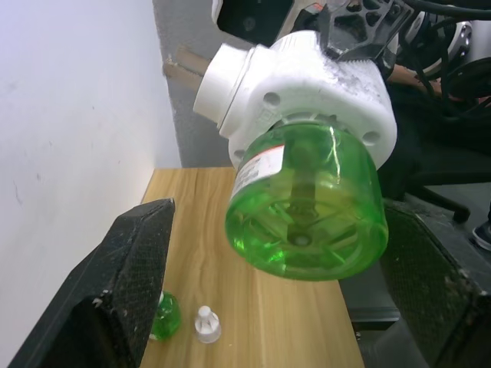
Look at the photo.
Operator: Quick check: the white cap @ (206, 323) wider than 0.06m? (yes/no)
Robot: no
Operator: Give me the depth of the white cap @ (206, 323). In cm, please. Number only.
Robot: 31.9
